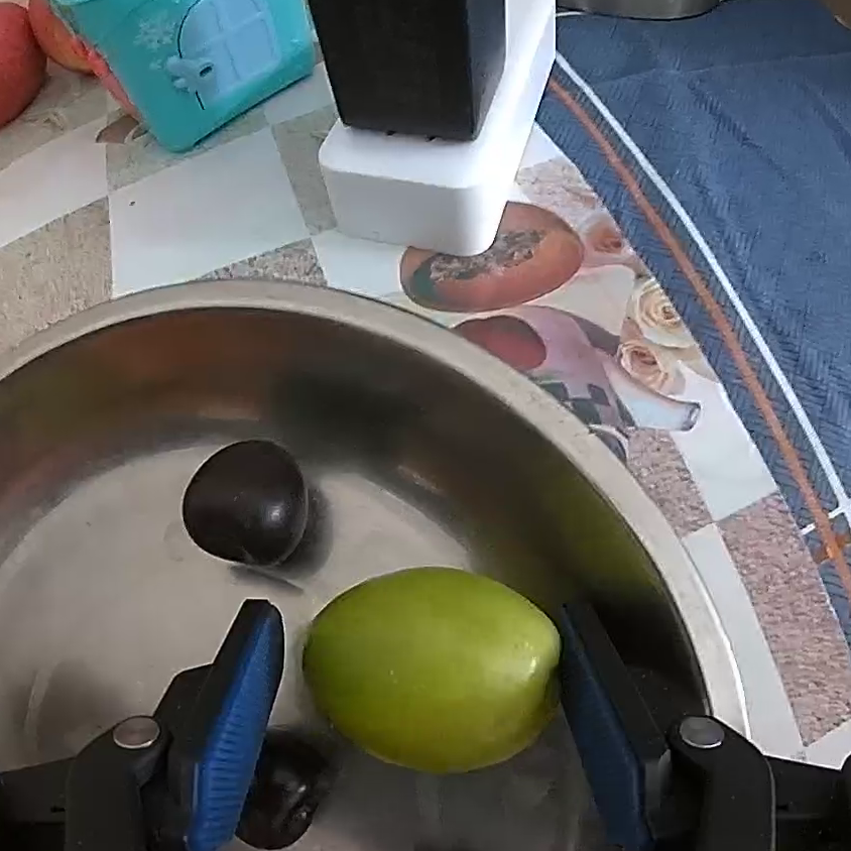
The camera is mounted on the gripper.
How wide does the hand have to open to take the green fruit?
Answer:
The physical width of the green fruit comes out to 4.4 centimetres.
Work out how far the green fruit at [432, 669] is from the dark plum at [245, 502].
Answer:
The estimated distance from the dark plum to the green fruit is 5.7 centimetres.
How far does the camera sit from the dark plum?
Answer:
In camera coordinates, the dark plum has a depth of 12.7 centimetres.
